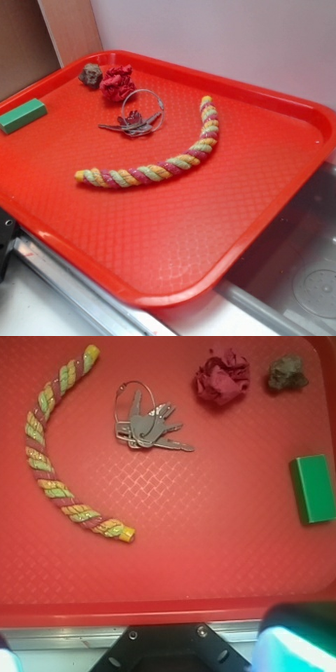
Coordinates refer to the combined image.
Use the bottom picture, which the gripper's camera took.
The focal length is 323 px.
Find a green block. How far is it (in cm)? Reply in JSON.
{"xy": [314, 489], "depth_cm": 28.8}
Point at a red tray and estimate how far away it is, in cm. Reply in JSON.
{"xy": [140, 592], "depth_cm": 29.1}
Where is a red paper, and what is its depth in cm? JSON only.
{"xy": [224, 378], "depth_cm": 27.2}
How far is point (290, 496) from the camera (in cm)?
30.1
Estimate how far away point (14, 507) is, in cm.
29.3
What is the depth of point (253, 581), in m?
0.295
